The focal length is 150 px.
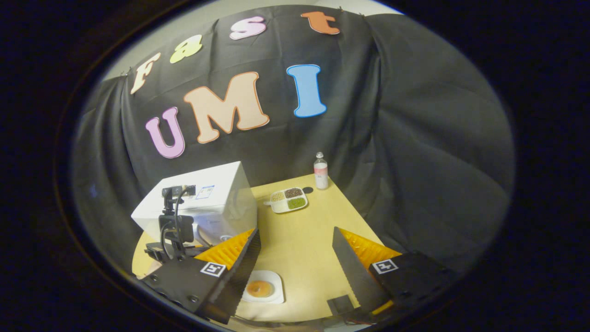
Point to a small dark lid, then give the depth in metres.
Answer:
[308,189], 0.700 metres

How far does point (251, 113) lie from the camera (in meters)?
0.59

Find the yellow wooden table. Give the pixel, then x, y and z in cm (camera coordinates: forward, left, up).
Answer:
[304,257], at (37.6, -2.8, -30.7)

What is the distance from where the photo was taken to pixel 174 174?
2.037 ft

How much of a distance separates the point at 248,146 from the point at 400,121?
2.535 feet

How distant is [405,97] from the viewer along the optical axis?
471 millimetres

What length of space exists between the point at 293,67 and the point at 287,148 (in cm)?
45.4

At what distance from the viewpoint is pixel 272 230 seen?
19.74 inches

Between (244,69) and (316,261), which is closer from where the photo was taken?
(316,261)

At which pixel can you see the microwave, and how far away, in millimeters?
(207, 198), 324 millimeters

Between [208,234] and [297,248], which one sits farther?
[297,248]

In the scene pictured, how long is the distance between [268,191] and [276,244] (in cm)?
34.4

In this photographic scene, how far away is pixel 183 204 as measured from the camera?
12.13 inches

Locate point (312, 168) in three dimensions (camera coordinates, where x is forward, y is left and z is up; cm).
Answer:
(79.5, -9.5, 0.4)

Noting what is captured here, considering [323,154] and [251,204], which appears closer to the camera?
[251,204]

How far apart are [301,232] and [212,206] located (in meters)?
0.32

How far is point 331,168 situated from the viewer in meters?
0.80

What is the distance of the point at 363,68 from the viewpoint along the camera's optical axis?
0.54m

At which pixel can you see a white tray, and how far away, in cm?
[290,202], 62.1 cm

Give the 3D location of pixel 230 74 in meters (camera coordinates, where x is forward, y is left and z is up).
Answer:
(0.475, 0.290, 0.482)

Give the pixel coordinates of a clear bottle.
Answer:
(321,171)

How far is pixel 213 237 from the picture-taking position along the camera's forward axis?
0.31m
